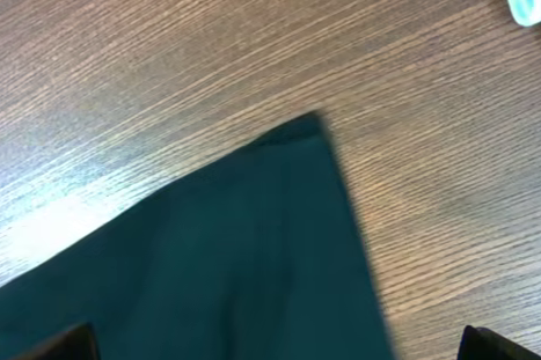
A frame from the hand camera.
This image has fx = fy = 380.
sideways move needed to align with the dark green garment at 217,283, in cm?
About 4.4 cm to the left, I think.
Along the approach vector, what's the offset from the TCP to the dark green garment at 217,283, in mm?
Roughly 118 mm.
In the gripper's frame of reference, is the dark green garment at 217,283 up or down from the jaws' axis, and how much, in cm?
It's 6.8 cm down.
